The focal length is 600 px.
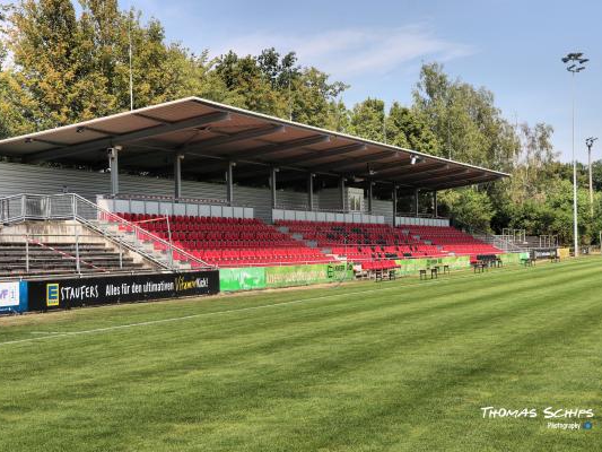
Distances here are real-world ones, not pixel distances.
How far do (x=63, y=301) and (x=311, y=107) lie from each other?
59.0 m

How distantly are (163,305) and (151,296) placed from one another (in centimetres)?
193

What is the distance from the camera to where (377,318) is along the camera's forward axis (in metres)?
15.3

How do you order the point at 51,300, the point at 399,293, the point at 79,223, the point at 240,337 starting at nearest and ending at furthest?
the point at 240,337 → the point at 51,300 → the point at 399,293 → the point at 79,223

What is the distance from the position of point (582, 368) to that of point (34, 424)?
722cm

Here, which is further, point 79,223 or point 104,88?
point 104,88

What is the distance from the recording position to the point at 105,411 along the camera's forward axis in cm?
706

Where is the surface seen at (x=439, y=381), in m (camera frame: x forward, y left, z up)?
(8.03, -1.86, -2.08)

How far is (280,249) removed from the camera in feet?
119

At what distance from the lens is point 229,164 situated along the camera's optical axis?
1615 inches

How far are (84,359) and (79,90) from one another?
123 ft

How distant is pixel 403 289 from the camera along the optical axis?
2480cm

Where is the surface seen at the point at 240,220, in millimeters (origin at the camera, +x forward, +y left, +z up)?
(38860, 3975, 330)

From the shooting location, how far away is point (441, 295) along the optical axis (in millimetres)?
21238

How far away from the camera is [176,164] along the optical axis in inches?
1439

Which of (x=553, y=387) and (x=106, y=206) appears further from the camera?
(x=106, y=206)

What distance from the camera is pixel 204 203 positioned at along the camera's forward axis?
37.3 m

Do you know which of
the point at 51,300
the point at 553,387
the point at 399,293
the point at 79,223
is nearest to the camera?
the point at 553,387

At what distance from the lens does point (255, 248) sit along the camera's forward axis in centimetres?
3470

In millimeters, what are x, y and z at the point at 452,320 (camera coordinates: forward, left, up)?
(14230, -3580, -2232)

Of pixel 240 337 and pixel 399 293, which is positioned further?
pixel 399 293

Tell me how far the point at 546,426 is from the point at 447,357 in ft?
11.6

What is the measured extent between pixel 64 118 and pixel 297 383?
40420mm
